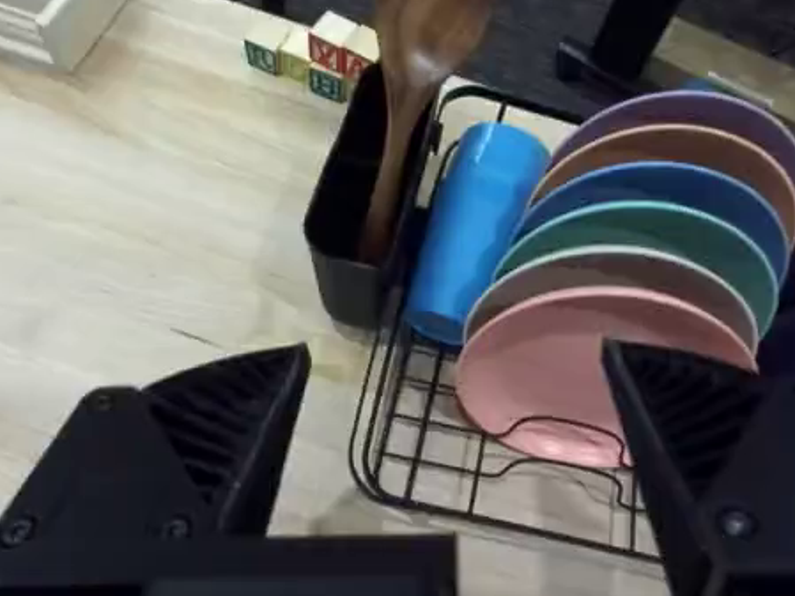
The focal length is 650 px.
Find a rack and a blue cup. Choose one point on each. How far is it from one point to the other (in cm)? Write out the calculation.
Rack: pixel (432, 466), depth ≈ 44.1 cm
Blue cup: pixel (500, 161), depth ≈ 45.0 cm
Offset across the image ≈ 21.4 cm
Depth offset = 45.0 − 44.1 = 0.9 cm
Total distance = √(offset across the image² + depth offset²) = √(21.4² + 0.9²) = 21.4 cm
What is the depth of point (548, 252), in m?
0.367
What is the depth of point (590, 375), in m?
0.406
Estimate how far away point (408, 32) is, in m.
0.357
